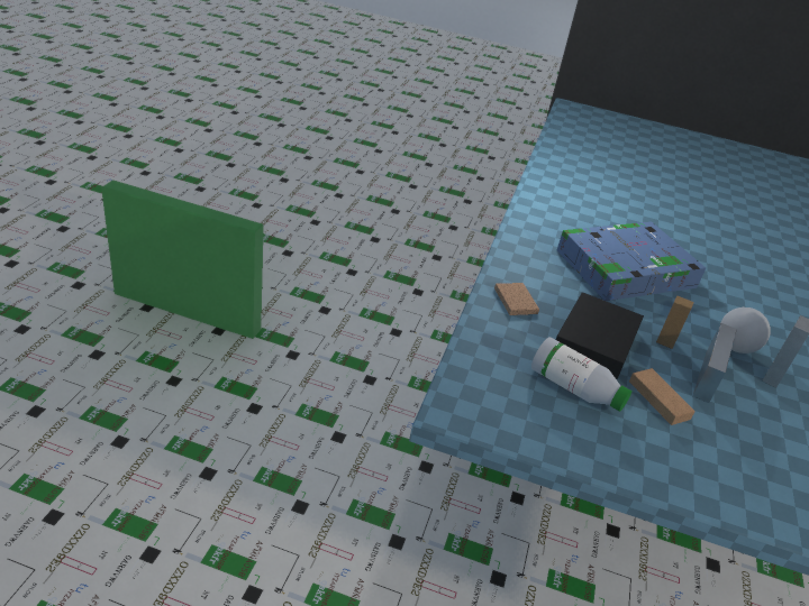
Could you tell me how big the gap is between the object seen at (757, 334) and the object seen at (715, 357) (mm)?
11 millimeters

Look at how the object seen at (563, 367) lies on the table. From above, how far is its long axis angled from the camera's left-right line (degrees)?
39 degrees

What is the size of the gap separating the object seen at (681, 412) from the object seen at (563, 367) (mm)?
41 millimeters

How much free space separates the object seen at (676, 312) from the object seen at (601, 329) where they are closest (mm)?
29 millimeters

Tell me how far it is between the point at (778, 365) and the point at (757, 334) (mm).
50 millimeters

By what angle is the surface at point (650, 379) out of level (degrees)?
1 degree

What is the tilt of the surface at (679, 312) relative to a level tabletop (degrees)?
90 degrees

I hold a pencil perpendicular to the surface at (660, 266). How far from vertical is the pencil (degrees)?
0 degrees

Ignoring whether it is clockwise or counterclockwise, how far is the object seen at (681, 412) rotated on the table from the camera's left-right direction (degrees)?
65 degrees

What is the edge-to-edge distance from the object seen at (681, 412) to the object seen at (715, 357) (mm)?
35 millimeters

